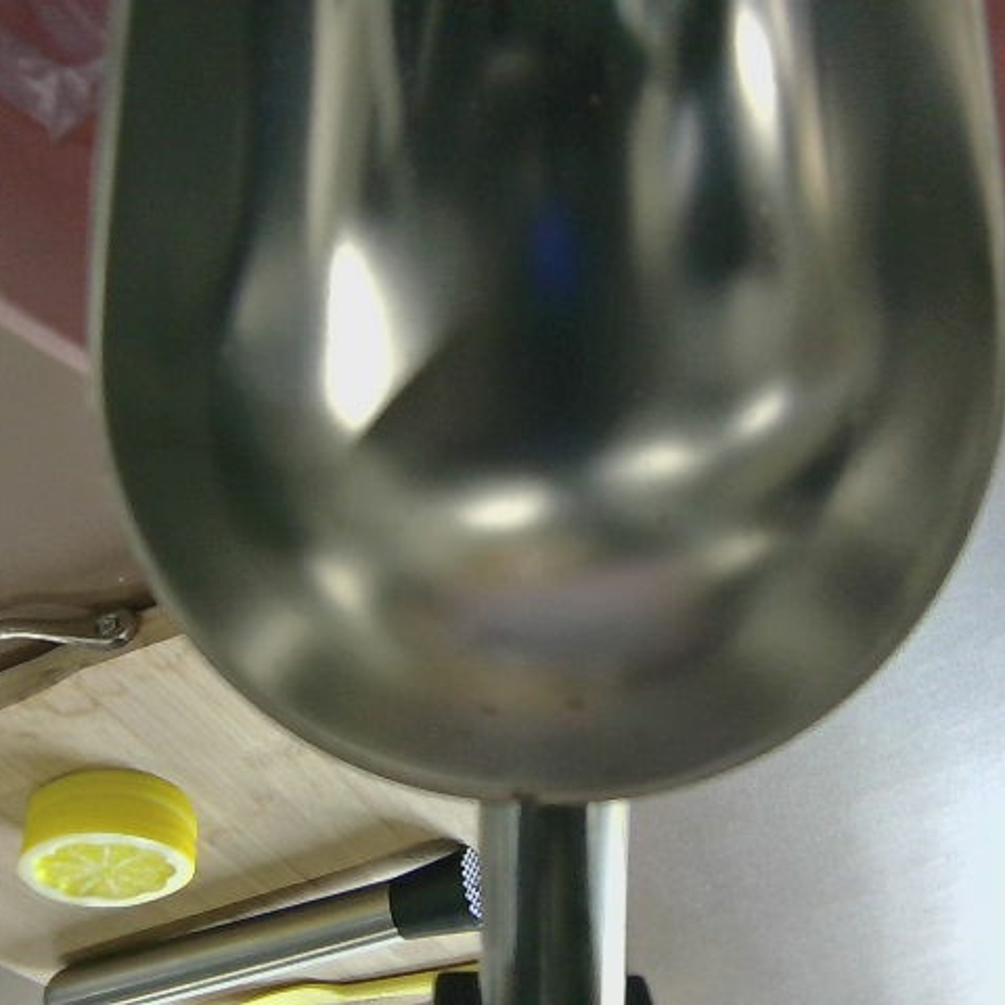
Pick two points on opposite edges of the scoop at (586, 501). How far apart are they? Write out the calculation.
True size ≈ 9.7 cm
Opposite edges: (128, 501), (976, 501)
Size in pixels = 976 - 128 = 848 px
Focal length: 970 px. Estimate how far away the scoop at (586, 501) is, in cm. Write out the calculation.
Depth = focal length · true size / size in pixels = 970 · 9.7 / 848 = 11.1 cm
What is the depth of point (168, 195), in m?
0.102
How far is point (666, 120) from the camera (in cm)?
11.1
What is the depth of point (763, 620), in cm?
10.7
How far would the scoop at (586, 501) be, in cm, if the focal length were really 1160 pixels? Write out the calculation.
Depth = focal length · true size / size in pixels = 1160 · 9.7 / 848 = 13.3 cm
